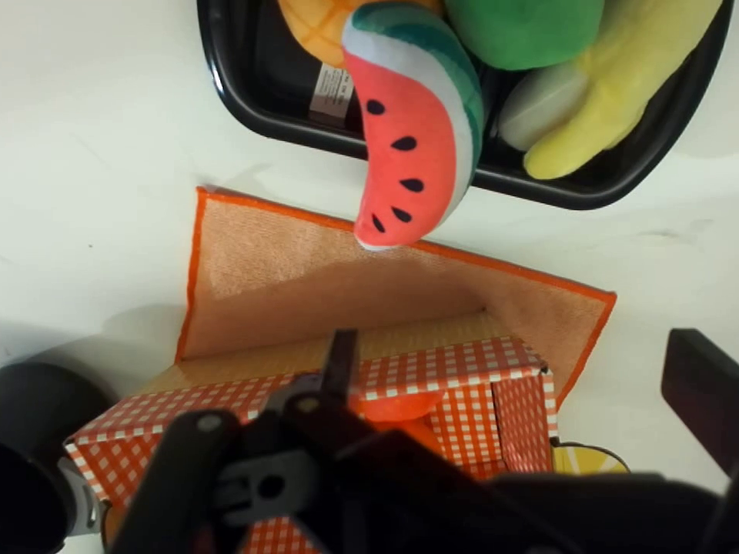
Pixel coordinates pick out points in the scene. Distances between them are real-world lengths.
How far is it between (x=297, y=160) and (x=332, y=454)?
0.857 feet

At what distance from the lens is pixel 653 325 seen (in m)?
0.377

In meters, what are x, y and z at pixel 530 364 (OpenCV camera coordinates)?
(0.082, 0.045, 0.283)

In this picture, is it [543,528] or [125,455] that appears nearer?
[543,528]

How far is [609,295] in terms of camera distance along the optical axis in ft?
1.199

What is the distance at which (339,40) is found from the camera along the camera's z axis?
24.2 centimetres

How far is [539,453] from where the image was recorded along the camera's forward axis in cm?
31.3

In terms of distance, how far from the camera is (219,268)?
37.2 cm

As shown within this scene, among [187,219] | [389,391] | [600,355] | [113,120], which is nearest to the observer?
[389,391]

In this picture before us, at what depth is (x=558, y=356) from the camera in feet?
1.280

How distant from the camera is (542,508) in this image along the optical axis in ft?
0.287

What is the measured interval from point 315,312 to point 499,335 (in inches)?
4.97

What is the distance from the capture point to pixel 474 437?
412mm

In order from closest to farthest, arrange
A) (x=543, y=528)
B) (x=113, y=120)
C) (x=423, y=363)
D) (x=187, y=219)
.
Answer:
(x=543, y=528) → (x=423, y=363) → (x=113, y=120) → (x=187, y=219)

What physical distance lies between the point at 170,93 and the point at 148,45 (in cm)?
2.6

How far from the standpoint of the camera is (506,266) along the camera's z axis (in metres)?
0.359

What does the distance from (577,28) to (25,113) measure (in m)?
0.300

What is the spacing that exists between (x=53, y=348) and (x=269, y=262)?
0.576ft

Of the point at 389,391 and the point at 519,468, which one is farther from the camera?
the point at 519,468

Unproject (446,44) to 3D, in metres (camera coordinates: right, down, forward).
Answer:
(0.028, -0.084, 0.202)

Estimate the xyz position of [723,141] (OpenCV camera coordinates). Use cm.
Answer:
(20.4, -7.8, 31.6)

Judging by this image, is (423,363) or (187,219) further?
(187,219)

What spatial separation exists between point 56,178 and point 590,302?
1.128 feet
